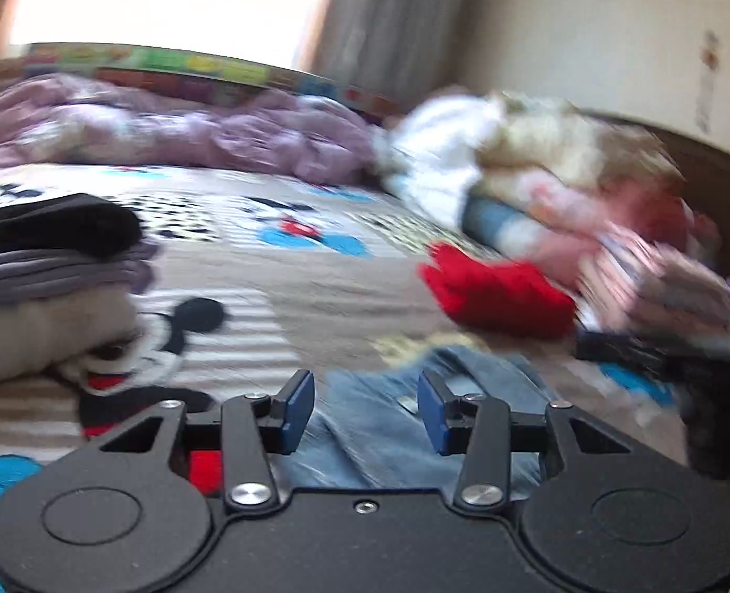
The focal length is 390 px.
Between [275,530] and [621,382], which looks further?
[621,382]

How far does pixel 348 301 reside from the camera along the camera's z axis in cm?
45.4

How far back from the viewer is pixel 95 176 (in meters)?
0.766

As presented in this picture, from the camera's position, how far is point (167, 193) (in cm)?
75.3

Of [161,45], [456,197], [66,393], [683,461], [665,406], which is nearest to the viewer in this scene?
[66,393]

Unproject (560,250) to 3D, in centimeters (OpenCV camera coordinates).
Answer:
(42.4, -9.8, 76.9)

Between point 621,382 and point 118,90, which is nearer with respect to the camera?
point 621,382

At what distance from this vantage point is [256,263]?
50.6 cm

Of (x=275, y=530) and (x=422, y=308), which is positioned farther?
(x=422, y=308)

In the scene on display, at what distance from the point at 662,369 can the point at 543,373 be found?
0.247 metres

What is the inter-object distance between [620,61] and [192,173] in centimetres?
161.4

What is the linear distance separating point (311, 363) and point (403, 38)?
1.838m

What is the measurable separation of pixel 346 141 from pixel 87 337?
4.274 feet

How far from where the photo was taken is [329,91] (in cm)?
159.3

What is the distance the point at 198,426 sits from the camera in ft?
0.291

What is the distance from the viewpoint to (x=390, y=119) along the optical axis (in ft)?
5.367

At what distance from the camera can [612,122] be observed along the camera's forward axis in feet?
3.692

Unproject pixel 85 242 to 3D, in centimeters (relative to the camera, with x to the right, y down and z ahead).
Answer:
(-21.9, -4.1, 24.6)

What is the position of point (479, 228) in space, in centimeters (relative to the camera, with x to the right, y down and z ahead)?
(29.4, -17.4, 96.3)

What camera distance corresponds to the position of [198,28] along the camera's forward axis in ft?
4.108

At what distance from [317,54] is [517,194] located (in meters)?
1.219

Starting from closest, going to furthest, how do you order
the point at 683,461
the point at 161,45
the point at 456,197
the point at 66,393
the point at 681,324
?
the point at 66,393 < the point at 683,461 < the point at 681,324 < the point at 456,197 < the point at 161,45

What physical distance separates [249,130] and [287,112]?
0.209 metres
